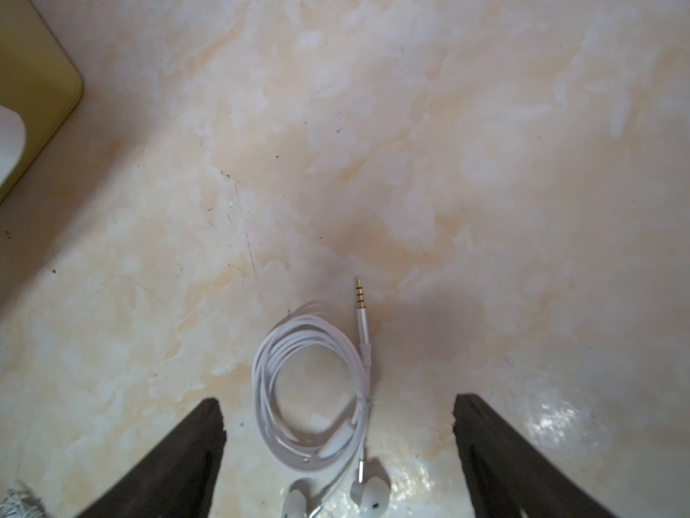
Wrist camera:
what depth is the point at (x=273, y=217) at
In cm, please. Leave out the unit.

17.1

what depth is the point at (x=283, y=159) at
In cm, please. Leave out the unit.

17.4

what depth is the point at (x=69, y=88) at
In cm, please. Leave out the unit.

20.9

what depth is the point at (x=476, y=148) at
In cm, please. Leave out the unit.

14.7

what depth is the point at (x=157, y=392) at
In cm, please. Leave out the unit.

17.5

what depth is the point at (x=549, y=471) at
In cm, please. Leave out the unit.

6.9

